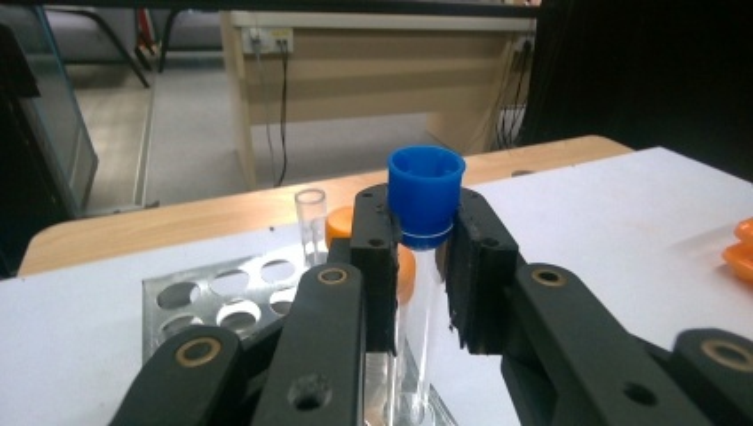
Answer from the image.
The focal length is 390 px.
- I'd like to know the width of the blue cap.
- ~1.8 centimeters
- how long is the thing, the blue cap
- ~2.8 centimeters
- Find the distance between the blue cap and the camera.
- ~9.1 centimeters
